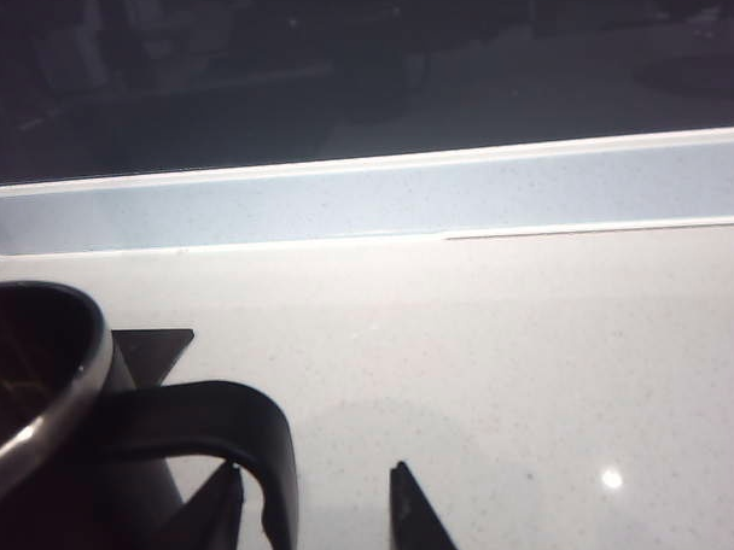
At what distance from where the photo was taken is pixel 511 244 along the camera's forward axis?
365 millimetres

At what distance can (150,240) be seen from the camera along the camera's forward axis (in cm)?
41.4

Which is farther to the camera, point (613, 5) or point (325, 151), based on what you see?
point (325, 151)

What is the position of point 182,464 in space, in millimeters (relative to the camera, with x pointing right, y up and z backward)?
(-76, -79, -230)

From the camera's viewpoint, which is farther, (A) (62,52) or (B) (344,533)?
(A) (62,52)

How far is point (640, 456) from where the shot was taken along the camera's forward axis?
0.673 feet

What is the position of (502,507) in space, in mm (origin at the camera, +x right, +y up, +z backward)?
(48, -82, -194)

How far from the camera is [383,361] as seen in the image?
0.273 meters

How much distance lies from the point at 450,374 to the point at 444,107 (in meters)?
0.186

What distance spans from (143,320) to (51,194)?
0.493 ft

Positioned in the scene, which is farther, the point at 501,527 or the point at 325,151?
the point at 325,151

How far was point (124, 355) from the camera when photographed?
301 millimetres

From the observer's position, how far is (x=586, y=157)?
0.344 m

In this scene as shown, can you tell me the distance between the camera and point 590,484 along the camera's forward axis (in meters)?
0.198

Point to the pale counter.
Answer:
(520, 345)

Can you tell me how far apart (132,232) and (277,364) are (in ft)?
0.661

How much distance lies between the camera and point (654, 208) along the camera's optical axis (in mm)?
354

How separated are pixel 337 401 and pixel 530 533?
0.100m
